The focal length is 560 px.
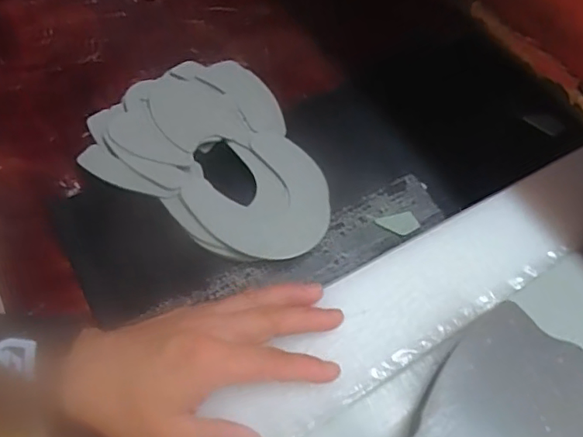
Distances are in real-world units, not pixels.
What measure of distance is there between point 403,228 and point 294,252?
0.088 meters

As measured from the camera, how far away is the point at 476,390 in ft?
0.945

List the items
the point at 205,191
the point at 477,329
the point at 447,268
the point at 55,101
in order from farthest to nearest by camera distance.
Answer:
the point at 55,101, the point at 205,191, the point at 447,268, the point at 477,329

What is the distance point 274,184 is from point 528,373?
8.27 inches

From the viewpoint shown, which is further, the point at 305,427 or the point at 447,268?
the point at 447,268

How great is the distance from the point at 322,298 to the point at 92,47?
1.064 feet

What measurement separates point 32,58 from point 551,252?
44.7 cm

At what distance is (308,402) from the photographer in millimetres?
312

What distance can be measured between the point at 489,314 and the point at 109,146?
295 millimetres

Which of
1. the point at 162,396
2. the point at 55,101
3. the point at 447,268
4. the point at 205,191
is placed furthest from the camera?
the point at 55,101

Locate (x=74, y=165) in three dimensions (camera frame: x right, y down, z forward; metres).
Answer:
(-0.167, -0.041, 0.426)

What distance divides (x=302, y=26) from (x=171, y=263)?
0.890 feet

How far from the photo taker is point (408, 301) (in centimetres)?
34.2

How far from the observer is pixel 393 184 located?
1.400ft

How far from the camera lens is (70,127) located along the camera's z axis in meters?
0.447

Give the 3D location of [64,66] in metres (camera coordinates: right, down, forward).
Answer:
(-0.198, -0.133, 0.486)

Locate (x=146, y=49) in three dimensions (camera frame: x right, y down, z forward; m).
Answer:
(-0.128, -0.149, 0.491)

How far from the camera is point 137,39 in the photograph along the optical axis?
501 millimetres

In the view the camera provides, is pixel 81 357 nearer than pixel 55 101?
Yes

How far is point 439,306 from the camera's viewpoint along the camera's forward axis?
0.342m

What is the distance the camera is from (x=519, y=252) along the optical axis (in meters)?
0.362

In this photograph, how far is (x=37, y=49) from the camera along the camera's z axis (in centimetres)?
49.3
